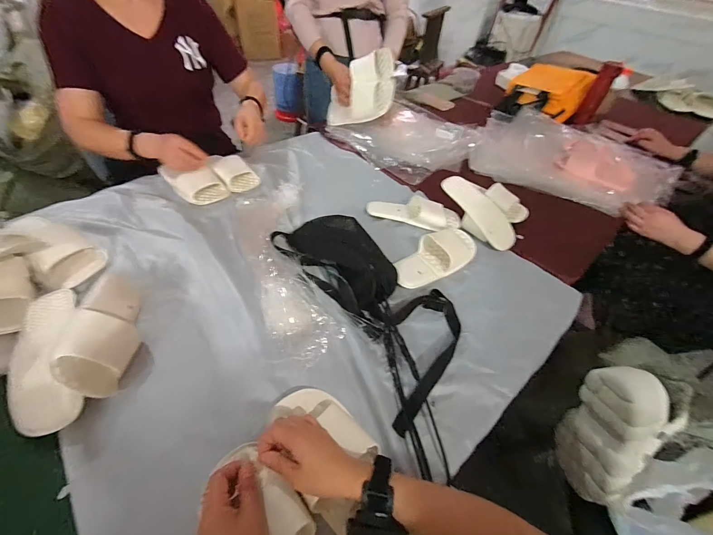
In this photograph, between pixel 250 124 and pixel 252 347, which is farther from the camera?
pixel 250 124

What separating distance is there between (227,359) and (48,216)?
0.564 metres

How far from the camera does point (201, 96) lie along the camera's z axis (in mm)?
1000

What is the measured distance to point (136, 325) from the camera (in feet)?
1.787

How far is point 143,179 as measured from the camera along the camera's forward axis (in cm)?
83.0

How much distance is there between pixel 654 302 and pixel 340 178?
3.296 ft

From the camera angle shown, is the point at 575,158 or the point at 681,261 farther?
the point at 575,158

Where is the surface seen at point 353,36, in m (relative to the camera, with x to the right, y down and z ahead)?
(-0.012, -0.813, 1.098)

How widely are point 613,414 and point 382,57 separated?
1.048 meters

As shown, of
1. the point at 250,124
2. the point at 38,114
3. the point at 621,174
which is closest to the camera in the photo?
the point at 250,124

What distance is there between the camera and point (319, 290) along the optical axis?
603 millimetres

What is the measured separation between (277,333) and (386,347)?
19.0 centimetres

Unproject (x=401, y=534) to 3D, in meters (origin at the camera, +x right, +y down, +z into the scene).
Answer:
(0.052, 0.309, 0.362)

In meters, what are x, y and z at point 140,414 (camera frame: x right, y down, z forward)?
(-0.316, 0.214, 0.457)

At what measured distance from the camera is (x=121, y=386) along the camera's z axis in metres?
0.475

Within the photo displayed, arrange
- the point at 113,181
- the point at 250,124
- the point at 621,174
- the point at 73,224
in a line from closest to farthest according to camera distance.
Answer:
the point at 73,224 → the point at 250,124 → the point at 621,174 → the point at 113,181

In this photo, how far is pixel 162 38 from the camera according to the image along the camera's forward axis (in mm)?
866

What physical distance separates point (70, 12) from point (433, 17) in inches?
84.83

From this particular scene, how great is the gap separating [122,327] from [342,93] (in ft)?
2.954

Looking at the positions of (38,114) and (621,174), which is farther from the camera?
(38,114)

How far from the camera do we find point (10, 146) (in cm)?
143.8

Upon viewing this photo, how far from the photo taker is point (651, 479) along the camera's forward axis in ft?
1.870

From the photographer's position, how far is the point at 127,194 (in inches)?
30.96
